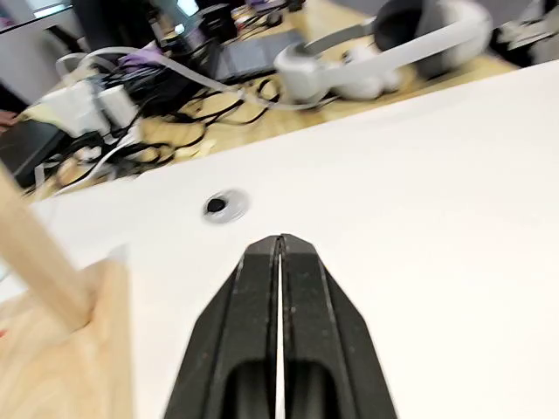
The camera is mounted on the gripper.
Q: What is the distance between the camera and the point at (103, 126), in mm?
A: 448
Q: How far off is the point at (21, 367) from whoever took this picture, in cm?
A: 22.3
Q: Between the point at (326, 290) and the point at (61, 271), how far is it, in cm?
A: 24.9
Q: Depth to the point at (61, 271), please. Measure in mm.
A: 222
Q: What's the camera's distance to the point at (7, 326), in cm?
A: 25.5
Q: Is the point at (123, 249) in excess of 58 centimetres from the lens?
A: no
